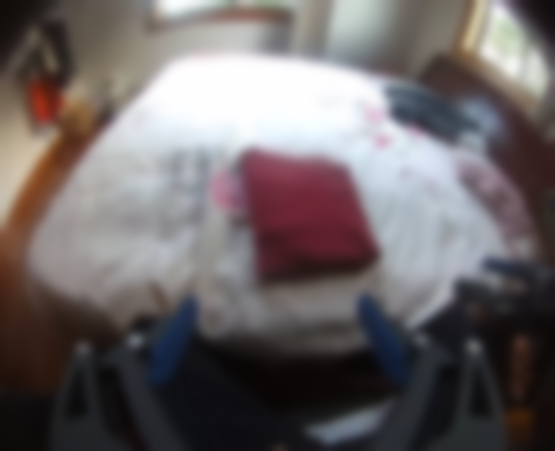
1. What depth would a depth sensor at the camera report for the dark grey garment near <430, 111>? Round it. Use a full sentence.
Along the camera's viewing axis, the dark grey garment near <430, 111> is 76 centimetres out.
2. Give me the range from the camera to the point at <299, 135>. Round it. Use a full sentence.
The point at <299, 135> appears at a camera distance of 62 centimetres.
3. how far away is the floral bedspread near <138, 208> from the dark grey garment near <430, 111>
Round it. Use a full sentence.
Measured in 3D, the distance from the dark grey garment near <430, 111> to the floral bedspread near <138, 208> is 130 centimetres.
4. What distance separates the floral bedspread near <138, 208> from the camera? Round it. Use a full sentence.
The estimated depth of the floral bedspread near <138, 208> from the camera is 38 centimetres.
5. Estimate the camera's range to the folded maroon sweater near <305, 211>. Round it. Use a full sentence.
Looking through the camera, the folded maroon sweater near <305, 211> is about 39 centimetres away.
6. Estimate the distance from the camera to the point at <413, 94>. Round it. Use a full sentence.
The point at <413, 94> appears at a camera distance of 84 centimetres.
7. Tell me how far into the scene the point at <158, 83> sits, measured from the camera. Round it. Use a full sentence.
From the lens, the point at <158, 83> is about 81 centimetres away.
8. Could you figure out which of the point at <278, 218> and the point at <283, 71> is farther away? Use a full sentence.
From the camera's viewpoint, the farther of the point at <278, 218> and the point at <283, 71> is the point at <283, 71>.
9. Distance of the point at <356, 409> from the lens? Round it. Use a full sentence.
Seen from the camera, the point at <356, 409> lies at a depth of 29 centimetres.
